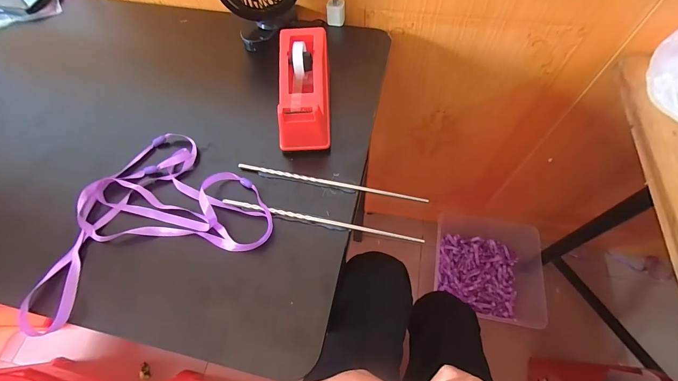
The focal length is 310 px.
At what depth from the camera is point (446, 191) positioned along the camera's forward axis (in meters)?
1.005

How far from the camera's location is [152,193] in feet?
1.185

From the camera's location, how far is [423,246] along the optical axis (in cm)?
111.8

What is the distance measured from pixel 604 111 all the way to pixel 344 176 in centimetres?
53.3

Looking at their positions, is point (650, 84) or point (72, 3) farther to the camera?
point (72, 3)

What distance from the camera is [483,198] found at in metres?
0.975

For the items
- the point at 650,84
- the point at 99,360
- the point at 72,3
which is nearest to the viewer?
the point at 650,84

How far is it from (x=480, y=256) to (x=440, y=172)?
1.056 ft

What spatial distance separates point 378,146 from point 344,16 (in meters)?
0.410

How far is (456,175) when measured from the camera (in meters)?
0.924

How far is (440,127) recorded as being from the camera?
28.37 inches

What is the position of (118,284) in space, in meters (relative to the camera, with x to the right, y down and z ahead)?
(-0.228, 0.097, 0.326)

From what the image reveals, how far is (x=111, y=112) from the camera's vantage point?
74.2 cm

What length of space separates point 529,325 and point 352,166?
2.763 feet

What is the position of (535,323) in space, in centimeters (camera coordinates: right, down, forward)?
(55.3, 37.4, 87.7)

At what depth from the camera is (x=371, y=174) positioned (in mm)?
1024

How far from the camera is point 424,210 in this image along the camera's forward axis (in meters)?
1.120

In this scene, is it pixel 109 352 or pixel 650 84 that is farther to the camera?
pixel 109 352

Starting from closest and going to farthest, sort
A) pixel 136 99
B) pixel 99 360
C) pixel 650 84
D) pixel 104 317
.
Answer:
pixel 104 317
pixel 650 84
pixel 136 99
pixel 99 360

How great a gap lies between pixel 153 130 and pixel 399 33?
64.8 centimetres

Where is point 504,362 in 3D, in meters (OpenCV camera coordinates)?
(0.567, 0.589, 1.068)

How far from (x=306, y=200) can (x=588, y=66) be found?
52.8 cm

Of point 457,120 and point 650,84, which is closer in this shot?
point 650,84
